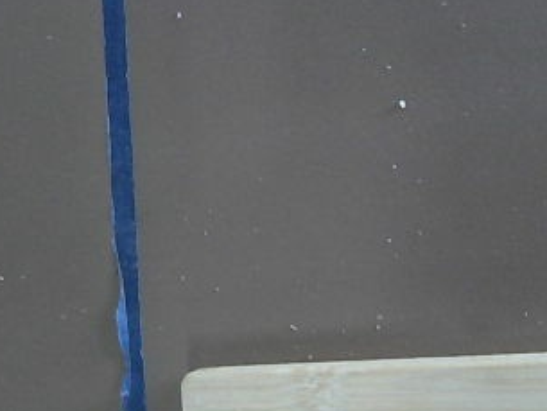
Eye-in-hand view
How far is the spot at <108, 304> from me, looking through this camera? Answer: 32.3 cm
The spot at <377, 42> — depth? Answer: 29.7 cm
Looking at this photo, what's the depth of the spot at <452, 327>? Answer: 28.8 cm
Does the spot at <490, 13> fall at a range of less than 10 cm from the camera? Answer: No
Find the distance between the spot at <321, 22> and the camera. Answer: 30.3 cm
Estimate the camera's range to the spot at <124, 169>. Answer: 32.3 cm
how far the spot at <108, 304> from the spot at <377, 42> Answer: 14.3 cm
